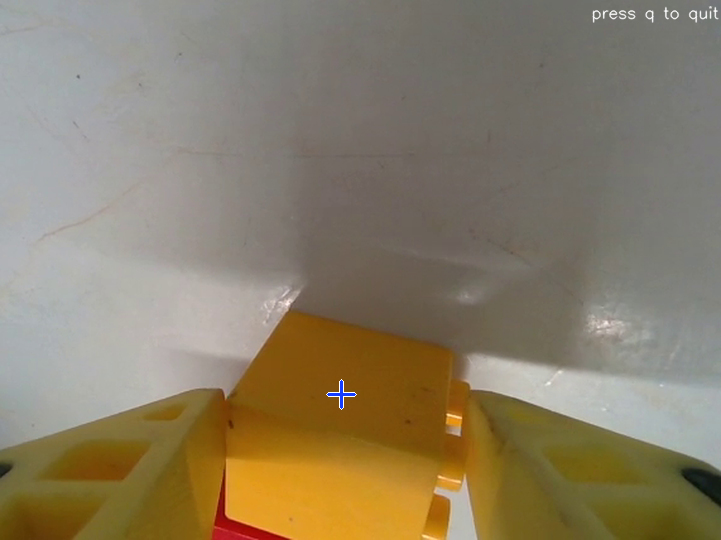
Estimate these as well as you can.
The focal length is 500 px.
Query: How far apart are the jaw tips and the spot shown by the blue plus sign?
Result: 0.5 cm
